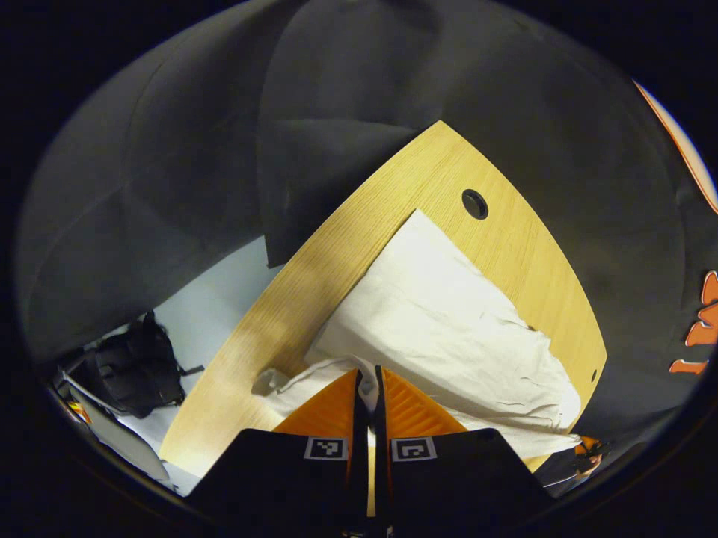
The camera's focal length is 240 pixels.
**Question:** Roughly how far is the wooden table located at [340, 254] from point [221, 132] in the actual scene? (in meters) Return JSON.
**Answer:** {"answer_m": 0.265}

**Question:** Camera-to-point [406, 228] range? (in meters) Return JSON.
**Answer:** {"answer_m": 0.279}

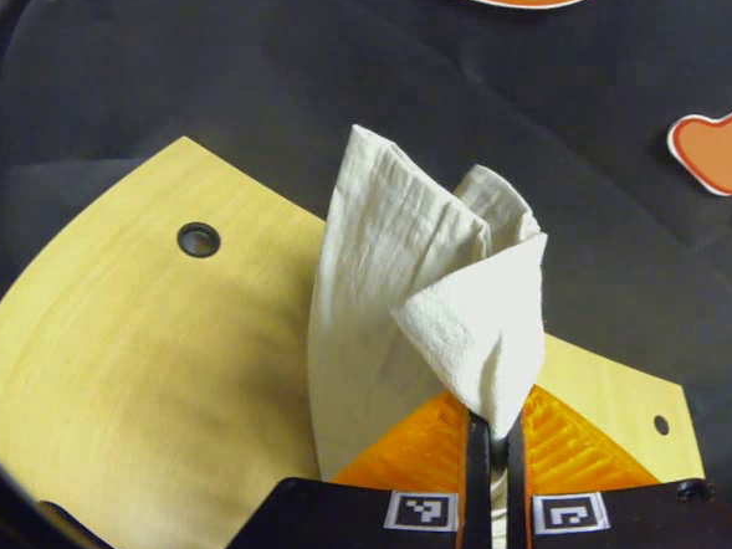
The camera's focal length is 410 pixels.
**Question:** Roughly how far is point [634, 140] from point [450, 415] in the actual scene? (in meters) Return JSON.
**Answer:** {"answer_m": 0.346}

**Question:** Camera-to-point [436, 268] range? (in meters) Return JSON.
**Answer:** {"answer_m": 0.171}

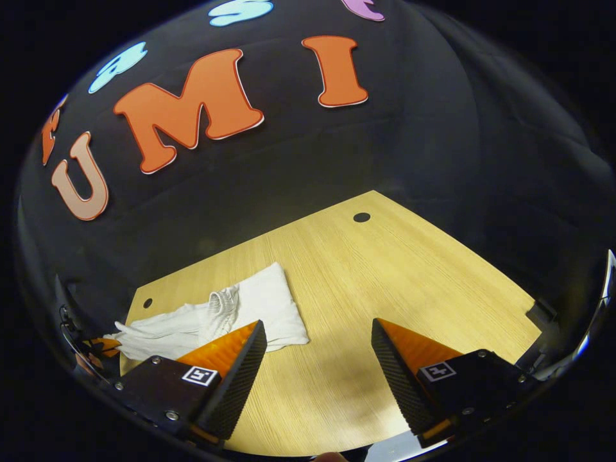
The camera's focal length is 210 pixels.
**Question:** Roughly how far is point [380, 167] from the table located at [389, 276] in the actual scene? (in meters) Return JSON.
**Answer:** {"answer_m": 0.474}

**Question:** Camera-to-table located at [389, 276] range? (in meters) Return JSON.
**Answer:** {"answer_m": 0.429}

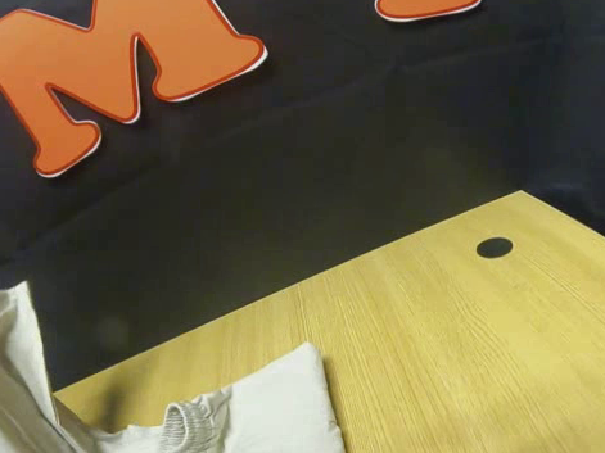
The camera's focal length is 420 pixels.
**Question:** Roughly how far is point [96, 182] from point [556, 87] in the actual scene? (in meters) Return JSON.
**Answer:** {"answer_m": 0.748}

**Question:** Camera-to-point [96, 182] range? (in meters) Return JSON.
**Answer:** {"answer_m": 0.563}

